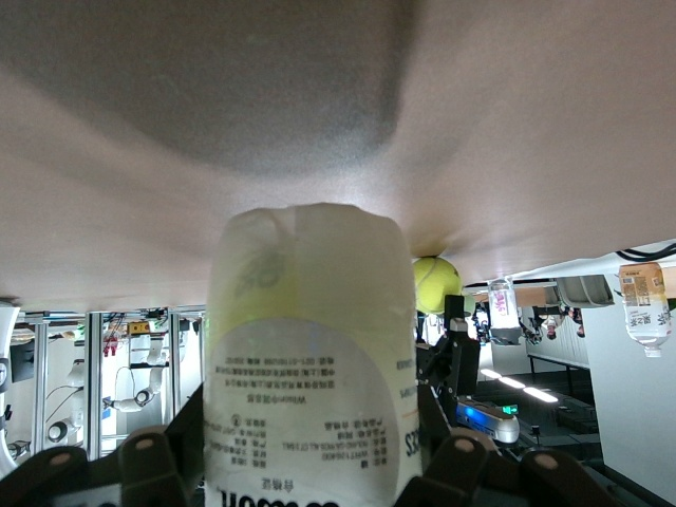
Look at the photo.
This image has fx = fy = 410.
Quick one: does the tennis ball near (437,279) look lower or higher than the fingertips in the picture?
higher
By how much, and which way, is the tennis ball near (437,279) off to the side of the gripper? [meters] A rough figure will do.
right 0.12 m
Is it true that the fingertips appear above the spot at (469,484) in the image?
yes
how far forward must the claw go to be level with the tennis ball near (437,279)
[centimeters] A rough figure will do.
29 cm
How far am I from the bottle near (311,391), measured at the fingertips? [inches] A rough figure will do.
2 in
